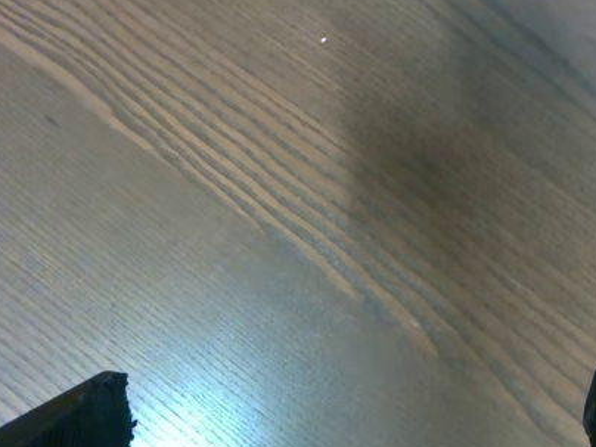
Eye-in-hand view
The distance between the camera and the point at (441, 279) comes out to 30 cm.
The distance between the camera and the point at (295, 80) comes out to 32 cm.
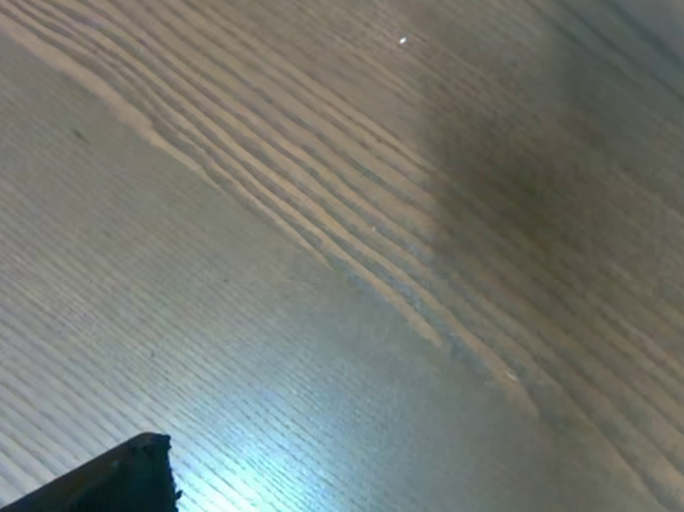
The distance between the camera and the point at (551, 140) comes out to 31 cm.
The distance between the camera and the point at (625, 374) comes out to 29 cm.
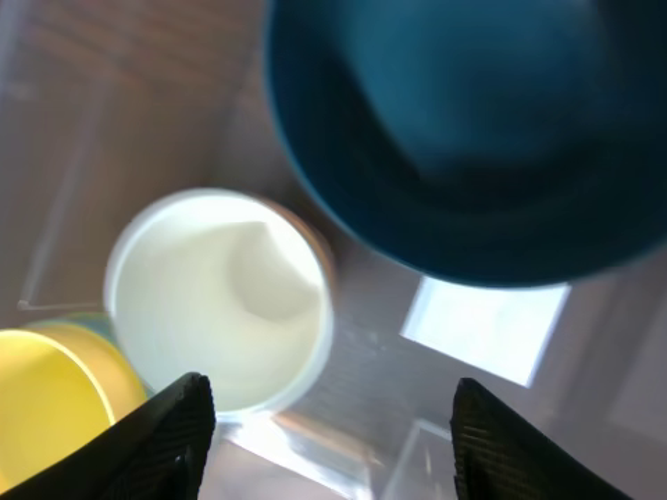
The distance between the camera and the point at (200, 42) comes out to 26 cm.
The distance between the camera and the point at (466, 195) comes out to 21 cm.
